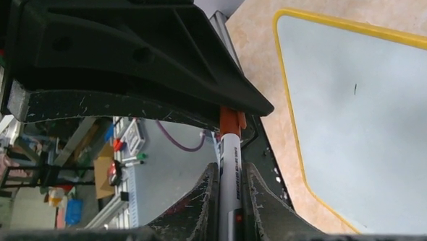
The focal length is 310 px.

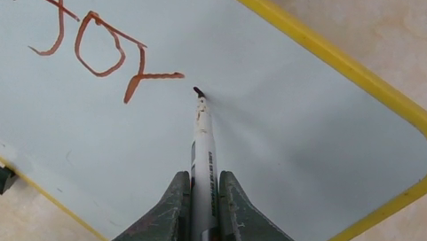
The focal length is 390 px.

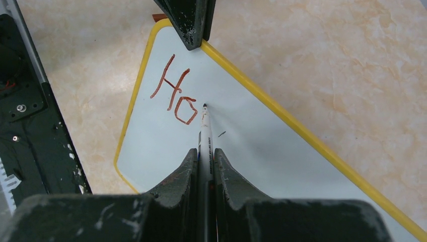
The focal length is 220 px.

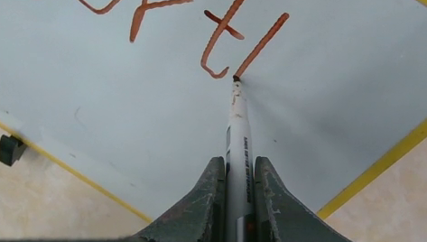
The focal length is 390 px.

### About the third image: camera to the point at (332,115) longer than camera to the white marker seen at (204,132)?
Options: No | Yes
Yes

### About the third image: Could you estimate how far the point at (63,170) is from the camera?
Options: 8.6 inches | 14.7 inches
14.7 inches

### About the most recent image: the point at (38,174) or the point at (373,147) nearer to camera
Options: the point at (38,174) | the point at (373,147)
the point at (373,147)

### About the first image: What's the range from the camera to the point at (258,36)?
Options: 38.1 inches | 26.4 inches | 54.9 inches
26.4 inches

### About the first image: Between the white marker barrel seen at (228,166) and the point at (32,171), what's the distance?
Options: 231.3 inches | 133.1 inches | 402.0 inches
133.1 inches

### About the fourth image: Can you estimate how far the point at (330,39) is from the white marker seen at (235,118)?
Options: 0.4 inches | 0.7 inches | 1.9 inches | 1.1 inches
1.9 inches

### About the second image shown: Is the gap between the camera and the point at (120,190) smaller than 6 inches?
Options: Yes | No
No

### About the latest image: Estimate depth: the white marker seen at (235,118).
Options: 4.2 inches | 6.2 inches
6.2 inches

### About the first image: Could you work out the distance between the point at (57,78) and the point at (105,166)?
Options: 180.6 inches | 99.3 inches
99.3 inches

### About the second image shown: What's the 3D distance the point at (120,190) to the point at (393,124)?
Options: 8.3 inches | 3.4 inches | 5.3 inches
8.3 inches

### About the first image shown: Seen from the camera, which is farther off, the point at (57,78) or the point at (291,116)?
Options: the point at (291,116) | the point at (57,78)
the point at (291,116)

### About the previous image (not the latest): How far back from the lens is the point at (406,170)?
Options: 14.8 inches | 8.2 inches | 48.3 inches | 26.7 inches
14.8 inches

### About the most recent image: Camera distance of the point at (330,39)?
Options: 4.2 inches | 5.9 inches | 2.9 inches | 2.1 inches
5.9 inches

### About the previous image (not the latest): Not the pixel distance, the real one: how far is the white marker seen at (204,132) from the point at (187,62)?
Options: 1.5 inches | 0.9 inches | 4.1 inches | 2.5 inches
2.5 inches

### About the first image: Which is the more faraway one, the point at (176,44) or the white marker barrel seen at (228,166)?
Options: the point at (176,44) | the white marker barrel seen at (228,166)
the point at (176,44)

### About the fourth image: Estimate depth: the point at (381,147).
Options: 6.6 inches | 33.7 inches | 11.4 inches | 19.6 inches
6.6 inches

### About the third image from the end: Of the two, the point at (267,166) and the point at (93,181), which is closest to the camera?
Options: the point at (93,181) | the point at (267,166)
the point at (267,166)

